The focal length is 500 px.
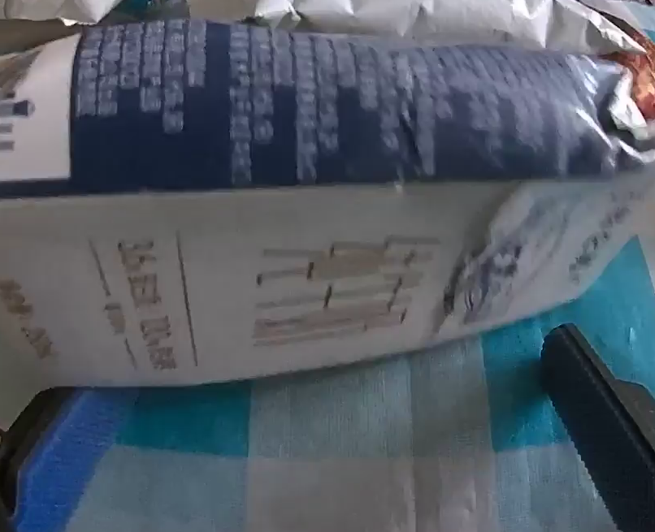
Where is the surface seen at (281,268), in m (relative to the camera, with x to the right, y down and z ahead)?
(-0.007, 0.000, 0.076)

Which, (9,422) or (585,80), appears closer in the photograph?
(585,80)

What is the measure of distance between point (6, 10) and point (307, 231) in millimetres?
114

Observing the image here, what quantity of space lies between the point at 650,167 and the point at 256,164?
7.2 cm

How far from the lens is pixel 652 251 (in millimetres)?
130

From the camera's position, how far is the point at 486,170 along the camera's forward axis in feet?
0.229

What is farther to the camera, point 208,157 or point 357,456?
point 357,456

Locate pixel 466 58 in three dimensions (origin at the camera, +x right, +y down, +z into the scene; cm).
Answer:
(2.2, -3.3, 7.2)

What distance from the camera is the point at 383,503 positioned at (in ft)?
0.340

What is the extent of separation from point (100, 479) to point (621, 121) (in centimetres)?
13.8

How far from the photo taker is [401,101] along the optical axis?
2.60 inches

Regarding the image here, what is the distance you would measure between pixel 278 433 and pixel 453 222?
66 millimetres

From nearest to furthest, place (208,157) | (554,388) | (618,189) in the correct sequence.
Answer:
1. (208,157)
2. (618,189)
3. (554,388)

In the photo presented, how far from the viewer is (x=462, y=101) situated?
68mm

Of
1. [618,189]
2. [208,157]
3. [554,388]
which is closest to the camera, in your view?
[208,157]

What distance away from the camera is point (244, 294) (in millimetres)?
79

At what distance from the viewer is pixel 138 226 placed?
62mm

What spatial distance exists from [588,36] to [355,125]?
0.332 feet

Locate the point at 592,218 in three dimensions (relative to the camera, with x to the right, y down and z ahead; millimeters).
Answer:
(51, -8, 87)

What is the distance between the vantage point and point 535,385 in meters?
0.114

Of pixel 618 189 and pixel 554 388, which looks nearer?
pixel 618 189

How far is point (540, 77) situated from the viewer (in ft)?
0.242

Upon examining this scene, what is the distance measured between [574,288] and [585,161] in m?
0.047
